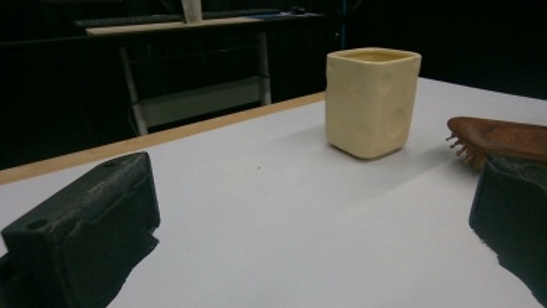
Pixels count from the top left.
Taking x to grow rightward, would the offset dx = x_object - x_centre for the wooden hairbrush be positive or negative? positive
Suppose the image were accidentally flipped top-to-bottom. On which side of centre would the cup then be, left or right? right
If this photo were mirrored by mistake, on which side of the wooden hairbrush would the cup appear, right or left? right
